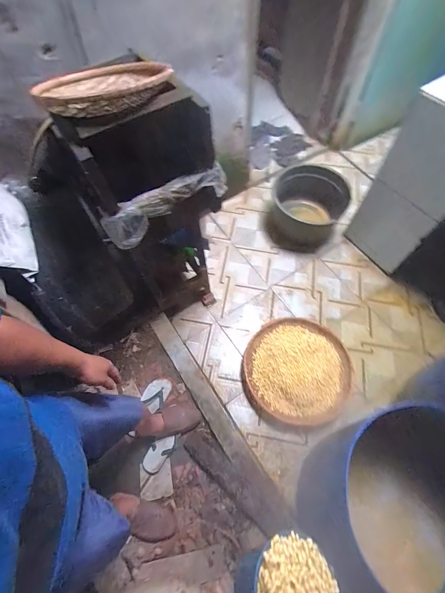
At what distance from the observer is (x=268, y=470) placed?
1242 millimetres

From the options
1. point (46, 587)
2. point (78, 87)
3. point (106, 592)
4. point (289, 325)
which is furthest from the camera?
point (289, 325)

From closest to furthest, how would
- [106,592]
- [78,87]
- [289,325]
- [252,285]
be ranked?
[78,87], [106,592], [289,325], [252,285]

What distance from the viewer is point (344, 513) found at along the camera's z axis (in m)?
1.069

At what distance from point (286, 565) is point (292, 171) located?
75.28 inches

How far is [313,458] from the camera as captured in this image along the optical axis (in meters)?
1.255

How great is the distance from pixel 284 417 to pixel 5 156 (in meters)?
1.586

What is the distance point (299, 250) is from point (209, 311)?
28.98 inches

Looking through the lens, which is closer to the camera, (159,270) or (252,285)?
(159,270)

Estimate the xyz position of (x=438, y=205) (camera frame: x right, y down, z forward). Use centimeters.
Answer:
(105.3, -44.2, 134.5)

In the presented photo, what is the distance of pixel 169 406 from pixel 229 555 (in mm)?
572

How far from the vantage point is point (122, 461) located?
1.170m

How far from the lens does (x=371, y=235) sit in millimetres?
1650

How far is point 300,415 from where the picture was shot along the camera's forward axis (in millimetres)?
1356

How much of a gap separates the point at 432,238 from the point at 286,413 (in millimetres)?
1189

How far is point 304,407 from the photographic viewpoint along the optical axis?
1.356 m

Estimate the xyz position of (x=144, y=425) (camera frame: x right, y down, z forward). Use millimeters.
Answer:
(-291, 483, 1029)

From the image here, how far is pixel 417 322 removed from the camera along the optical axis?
160.5 cm

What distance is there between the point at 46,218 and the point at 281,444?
54.63 inches

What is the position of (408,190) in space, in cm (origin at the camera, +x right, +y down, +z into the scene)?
(95.3, -54.5, 141.1)

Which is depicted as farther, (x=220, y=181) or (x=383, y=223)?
(x=383, y=223)

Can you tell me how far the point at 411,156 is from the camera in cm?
132.7

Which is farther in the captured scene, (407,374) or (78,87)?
(407,374)
